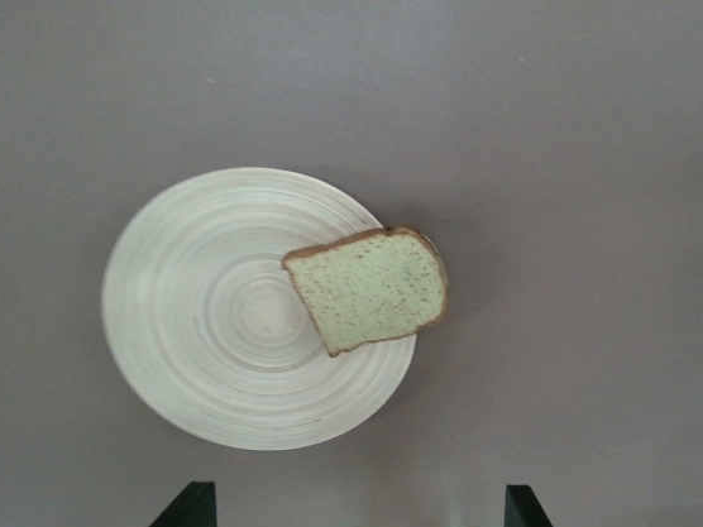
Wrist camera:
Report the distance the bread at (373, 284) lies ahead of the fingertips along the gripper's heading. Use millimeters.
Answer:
306 mm
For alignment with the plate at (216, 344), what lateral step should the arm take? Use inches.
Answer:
Left by 6.9 in
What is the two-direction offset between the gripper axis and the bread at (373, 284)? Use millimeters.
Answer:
Left by 9 mm / up by 58 mm
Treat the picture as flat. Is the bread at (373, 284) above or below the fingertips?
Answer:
Above
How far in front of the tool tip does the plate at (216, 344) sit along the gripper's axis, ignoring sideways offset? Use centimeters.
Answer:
35.1 cm
